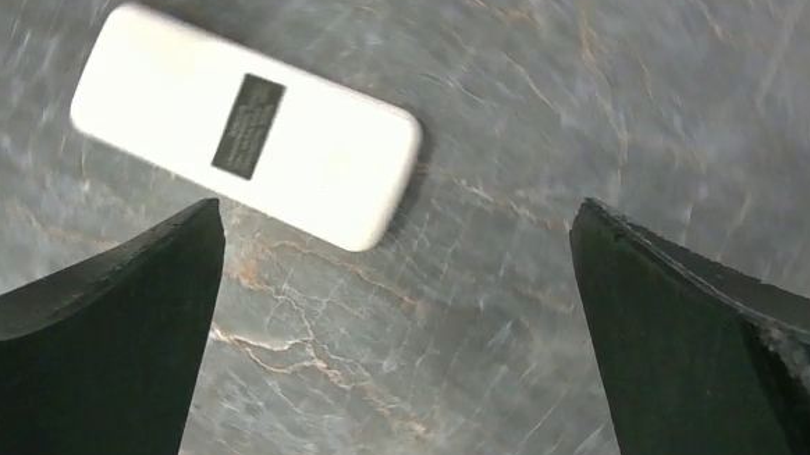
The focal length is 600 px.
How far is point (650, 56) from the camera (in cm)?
22.0
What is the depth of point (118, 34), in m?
0.230
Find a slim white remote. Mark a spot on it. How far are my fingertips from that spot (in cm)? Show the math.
Where the fingertips would meet: pixel (397, 210), depth ≈ 15.0 cm
Slim white remote: pixel (286, 141), depth ≈ 21.7 cm
Forward = object depth − fingertip depth = 21.7 − 15.0 = 6.7 cm
Right of the fingertips ≈ -4.1 cm
Down from the fingertips ≈ -1.7 cm
Distance = √(forward² + right² + down²) = √(6.7² + (-4.1)² + (-1.7)²) = 8.0 cm
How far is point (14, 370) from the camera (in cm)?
6.9
